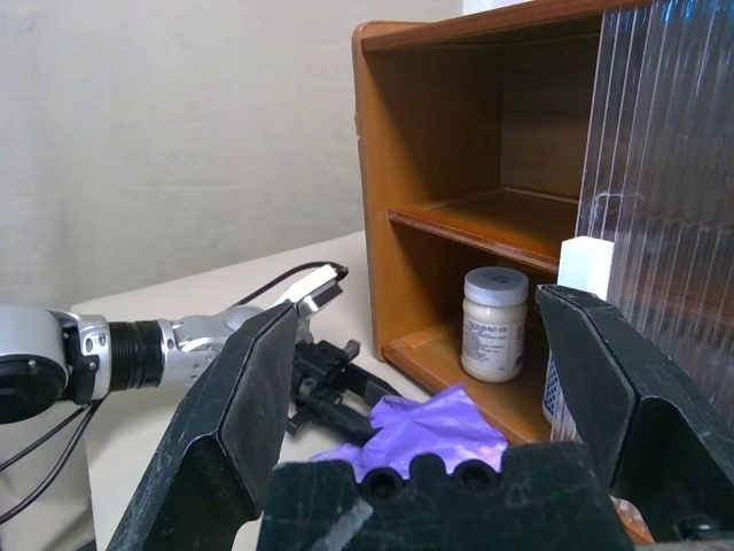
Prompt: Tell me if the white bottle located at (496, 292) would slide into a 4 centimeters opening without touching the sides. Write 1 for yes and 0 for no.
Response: 0

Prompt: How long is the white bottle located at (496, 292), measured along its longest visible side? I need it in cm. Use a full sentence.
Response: Tip to tip, the white bottle located at (496, 292) measures about 10.7 centimeters.

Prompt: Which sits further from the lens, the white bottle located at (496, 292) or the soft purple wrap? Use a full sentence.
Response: Of the two, the soft purple wrap and the white bottle located at (496, 292), the farther is the white bottle.

